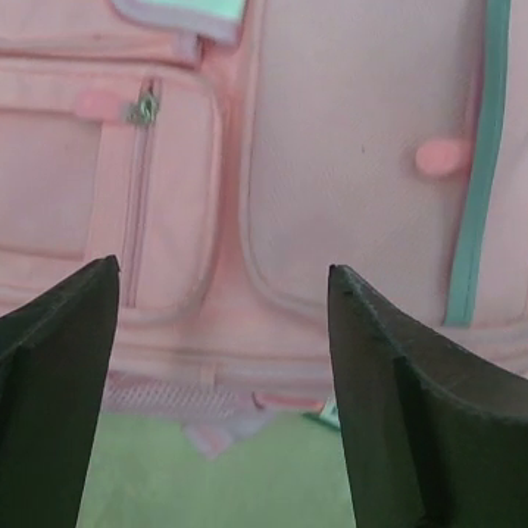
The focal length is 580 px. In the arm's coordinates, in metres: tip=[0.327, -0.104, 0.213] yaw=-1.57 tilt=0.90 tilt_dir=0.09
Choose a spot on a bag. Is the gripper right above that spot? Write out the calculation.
Bag: pixel (238, 61)
Going straight down, the gripper lands at: (258, 253)
Gap right in the picture ≈ -0.008 m
Gap up in the picture ≈ 0.083 m
Picture right, in the arm's axes = (cos(yaw), sin(yaw)) = (cos(-1.57), sin(-1.57)) = (0.001, -1.000)
Picture up, in the arm's axes = (-sin(yaw), cos(yaw)) = (1.000, 0.001)
Move = gap right × picture right + gap up × picture up = -0.008 × (0.001, -1.000) + 0.083 × (1.000, 0.001) = (0.083, 0.008) m
Target = tip + move = (0.327, -0.104) + (0.083, 0.008) = (0.410, -0.096) m
Length of the move = √(0.083² + 0.008²) = 0.083 m
Lined up (within 0.02 m)? 0.083 ≥ 0.02, so no
